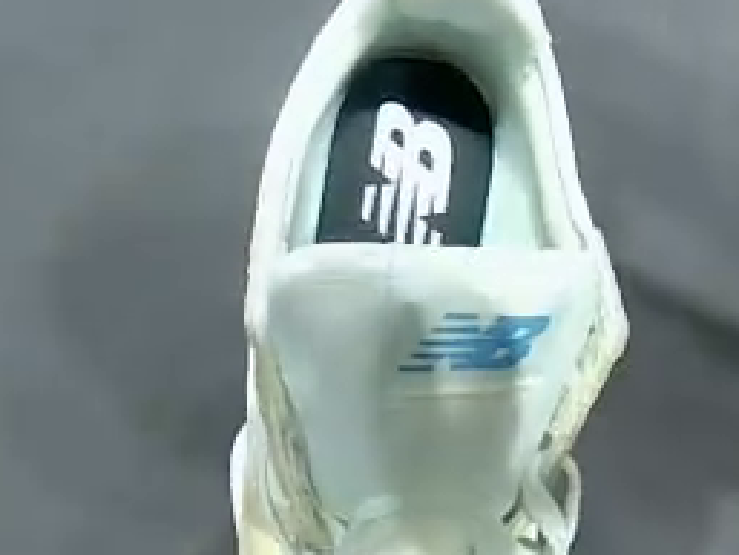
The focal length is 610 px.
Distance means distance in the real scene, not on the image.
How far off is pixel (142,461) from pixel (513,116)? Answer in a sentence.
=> It comes to 7.6 inches.
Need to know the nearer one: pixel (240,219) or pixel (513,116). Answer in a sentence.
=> It looks like pixel (513,116) is nearer.
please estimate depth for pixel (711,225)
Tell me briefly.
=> Maybe 10.2 inches.
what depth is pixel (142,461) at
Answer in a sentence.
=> Its depth is about 9.1 inches.
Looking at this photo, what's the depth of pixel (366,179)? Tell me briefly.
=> About 8.3 inches.
